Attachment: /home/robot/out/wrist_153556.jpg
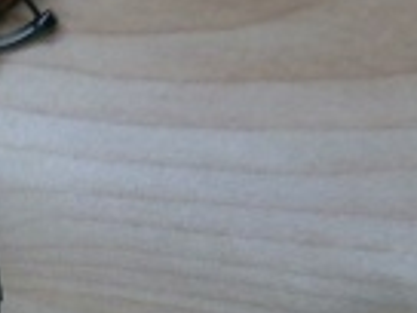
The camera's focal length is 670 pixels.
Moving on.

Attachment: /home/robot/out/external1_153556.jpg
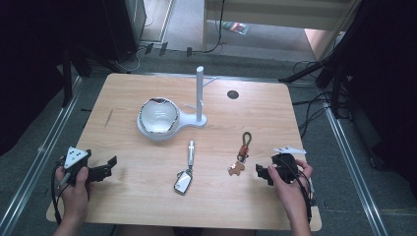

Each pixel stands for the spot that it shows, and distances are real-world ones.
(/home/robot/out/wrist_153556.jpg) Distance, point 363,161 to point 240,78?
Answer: 3.1 cm
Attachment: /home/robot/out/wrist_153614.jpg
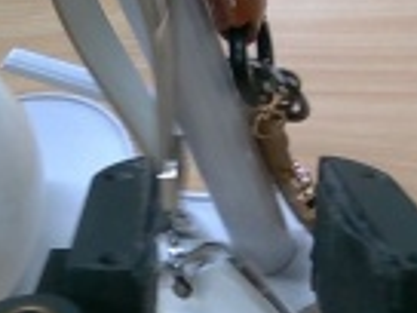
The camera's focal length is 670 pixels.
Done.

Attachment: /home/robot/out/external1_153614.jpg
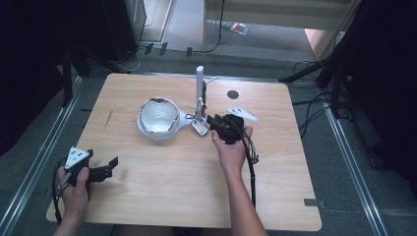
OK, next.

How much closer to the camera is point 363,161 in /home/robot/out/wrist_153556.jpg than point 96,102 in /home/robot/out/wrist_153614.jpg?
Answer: 18.3 cm
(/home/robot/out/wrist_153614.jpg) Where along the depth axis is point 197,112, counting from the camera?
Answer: 17.6 cm
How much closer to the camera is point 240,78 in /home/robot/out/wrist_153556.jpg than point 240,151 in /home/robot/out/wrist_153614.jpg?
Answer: 4.3 cm
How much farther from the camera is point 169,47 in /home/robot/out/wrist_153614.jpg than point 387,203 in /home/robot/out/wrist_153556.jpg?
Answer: 2.4 cm
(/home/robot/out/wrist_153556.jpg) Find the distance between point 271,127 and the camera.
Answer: 14.0 cm
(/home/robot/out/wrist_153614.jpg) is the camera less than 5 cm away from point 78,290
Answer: nope
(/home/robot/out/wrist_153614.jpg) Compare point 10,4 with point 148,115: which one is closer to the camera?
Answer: point 148,115
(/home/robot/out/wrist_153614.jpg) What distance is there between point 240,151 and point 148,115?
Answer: 3.6 cm
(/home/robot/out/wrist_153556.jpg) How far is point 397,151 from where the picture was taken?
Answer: 13.7 cm
